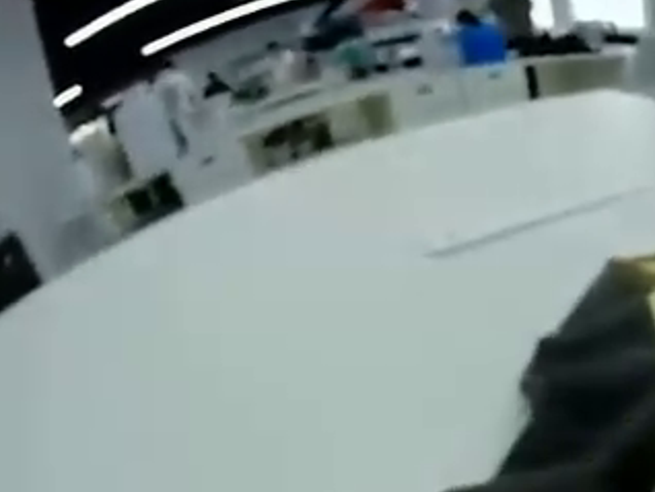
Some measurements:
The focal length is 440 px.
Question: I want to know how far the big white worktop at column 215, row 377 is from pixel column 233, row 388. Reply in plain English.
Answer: Best guess: 31 mm.

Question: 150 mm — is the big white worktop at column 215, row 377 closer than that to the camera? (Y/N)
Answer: N

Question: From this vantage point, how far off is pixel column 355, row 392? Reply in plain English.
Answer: About 281 mm from the camera.

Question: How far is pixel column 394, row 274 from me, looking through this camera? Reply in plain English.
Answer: 401 mm.

